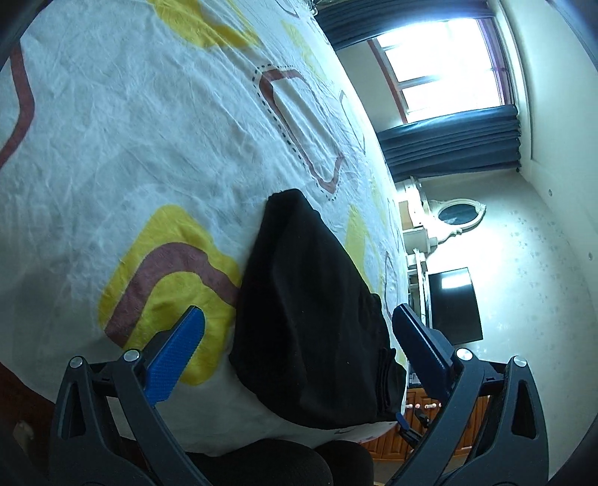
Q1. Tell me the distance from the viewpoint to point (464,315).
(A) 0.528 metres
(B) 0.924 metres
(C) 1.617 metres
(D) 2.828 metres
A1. C

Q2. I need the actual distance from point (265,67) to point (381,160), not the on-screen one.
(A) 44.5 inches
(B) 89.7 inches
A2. A

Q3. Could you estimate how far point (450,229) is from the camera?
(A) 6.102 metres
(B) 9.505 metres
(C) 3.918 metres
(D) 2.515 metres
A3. D

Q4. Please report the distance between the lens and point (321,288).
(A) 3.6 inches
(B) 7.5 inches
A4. B

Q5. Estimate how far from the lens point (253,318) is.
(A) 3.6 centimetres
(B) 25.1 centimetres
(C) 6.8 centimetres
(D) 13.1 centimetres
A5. D

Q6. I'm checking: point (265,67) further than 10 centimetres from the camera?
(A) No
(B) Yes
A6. B

